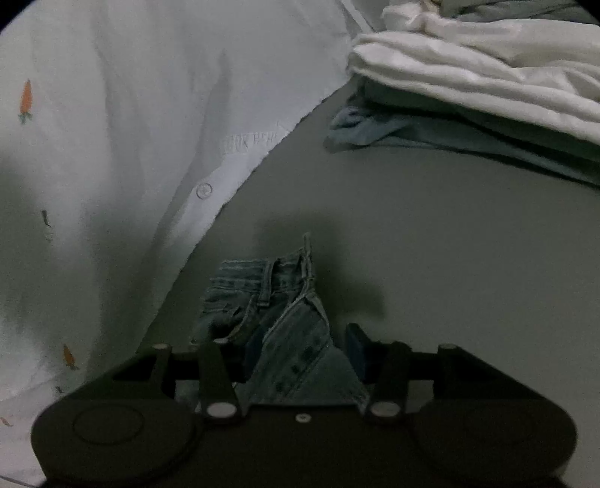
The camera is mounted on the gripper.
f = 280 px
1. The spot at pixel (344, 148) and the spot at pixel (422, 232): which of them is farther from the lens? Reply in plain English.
The spot at pixel (344, 148) is the more distant one.
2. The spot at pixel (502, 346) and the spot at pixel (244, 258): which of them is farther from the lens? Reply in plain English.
The spot at pixel (244, 258) is the more distant one.
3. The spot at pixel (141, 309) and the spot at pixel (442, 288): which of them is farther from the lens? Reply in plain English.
The spot at pixel (141, 309) is the more distant one.
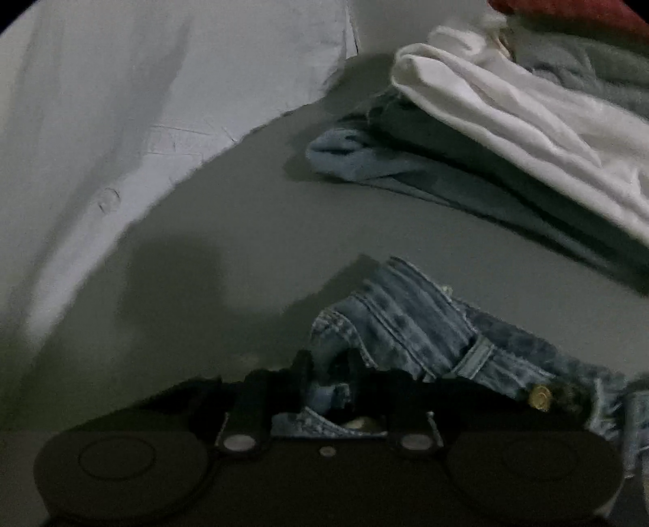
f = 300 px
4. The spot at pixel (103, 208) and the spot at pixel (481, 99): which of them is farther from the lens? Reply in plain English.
The spot at pixel (103, 208) is the more distant one.
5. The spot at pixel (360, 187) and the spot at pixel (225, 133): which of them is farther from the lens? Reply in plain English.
The spot at pixel (225, 133) is the more distant one.
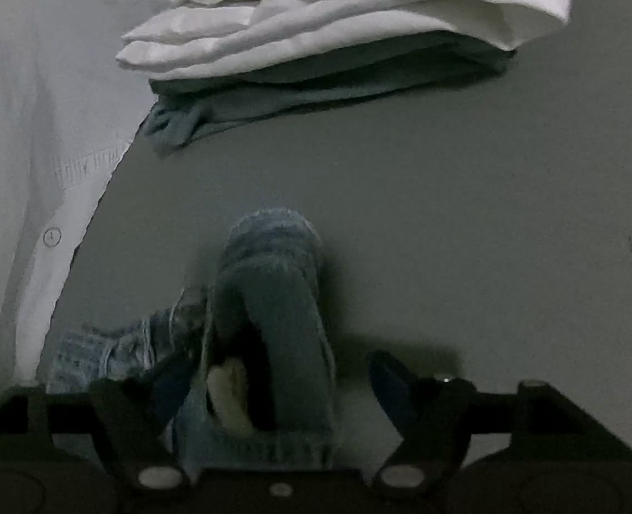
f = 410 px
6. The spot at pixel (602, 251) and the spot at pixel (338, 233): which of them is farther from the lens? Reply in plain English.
The spot at pixel (338, 233) is the more distant one.
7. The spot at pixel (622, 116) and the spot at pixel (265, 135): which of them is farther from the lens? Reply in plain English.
The spot at pixel (265, 135) is the more distant one.
